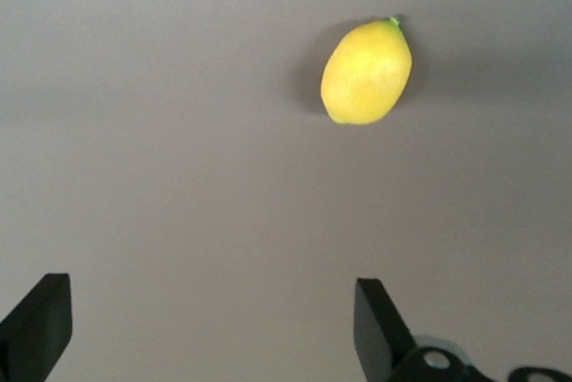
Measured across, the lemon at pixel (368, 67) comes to 7.3 cm.
